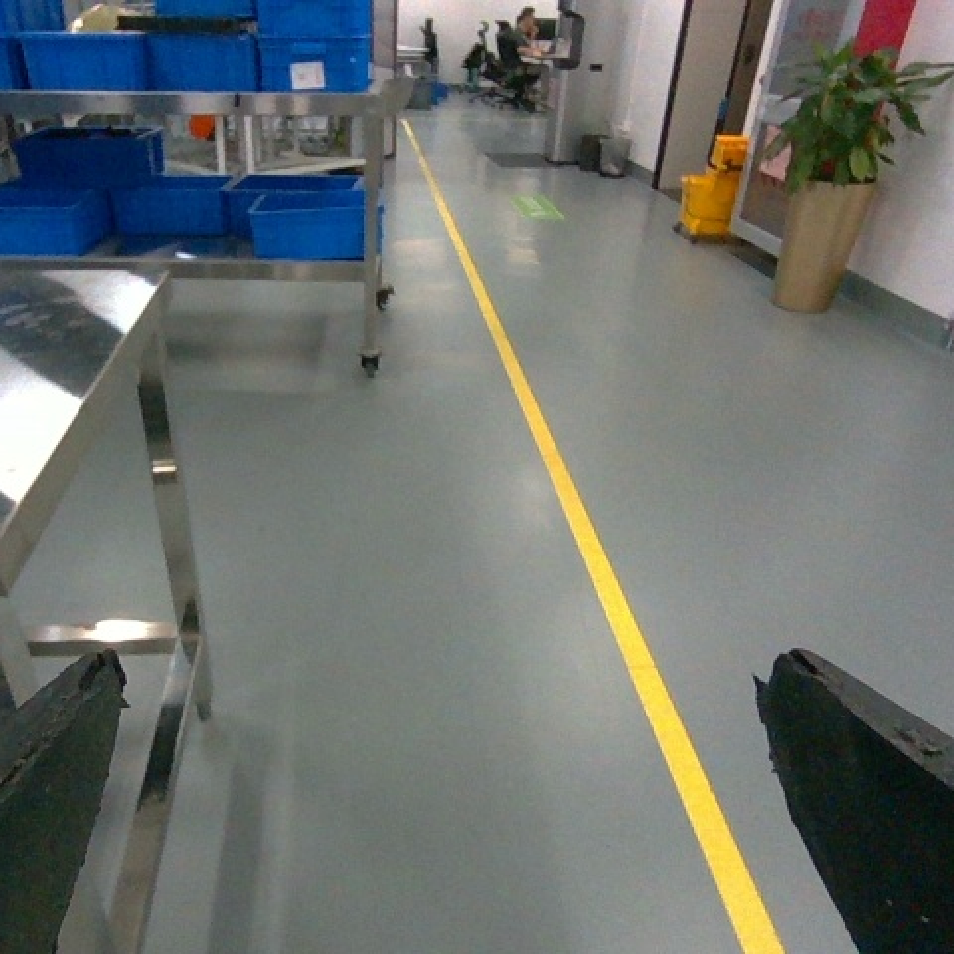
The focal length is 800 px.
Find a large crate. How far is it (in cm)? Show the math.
Pixel: (334, 64)
Edges: (263, 64), (370, 64)
Span in pixels = 370 - 263 = 107 px
Actual span: about 33.5 cm
Distance from the camera = focal length * actual span / span in pixels = 800 * 33.5 / 107 = 250.5 cm
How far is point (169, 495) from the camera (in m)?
1.164
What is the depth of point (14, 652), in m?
0.563
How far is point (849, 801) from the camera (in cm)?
8.4
